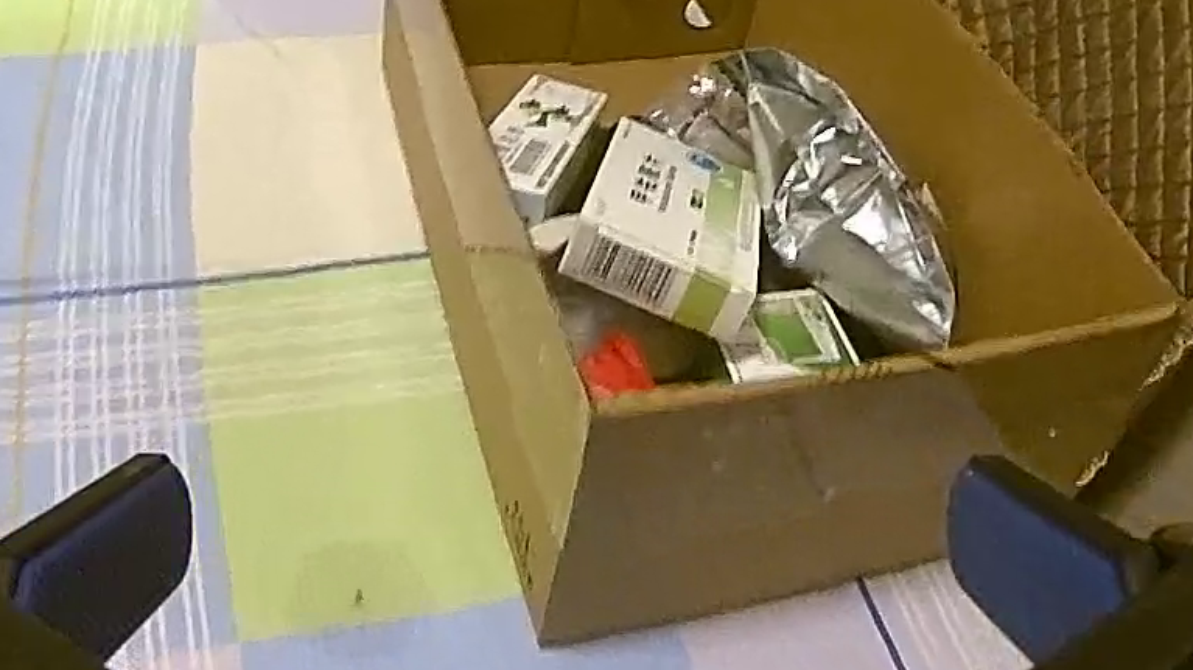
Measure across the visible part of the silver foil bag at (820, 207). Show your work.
Physical size: about 6.6 cm
Endpoints: (774, 251), (886, 146)
Size in pixels = sqrt((886 - 774)^2 + (251 - 146)^2) = 154 px
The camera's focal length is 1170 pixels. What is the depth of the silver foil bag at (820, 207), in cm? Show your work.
Distance from the camera = focal length * physical size / size in pixels = 1170 * 6.6 / 154 = 50.1 cm
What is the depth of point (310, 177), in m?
0.535
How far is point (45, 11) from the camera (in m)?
0.604
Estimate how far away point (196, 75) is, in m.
0.580
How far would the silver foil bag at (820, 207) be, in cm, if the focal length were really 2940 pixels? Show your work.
Distance from the camera = focal length * physical size / size in pixels = 2940 * 6.6 / 154 = 126.0 cm
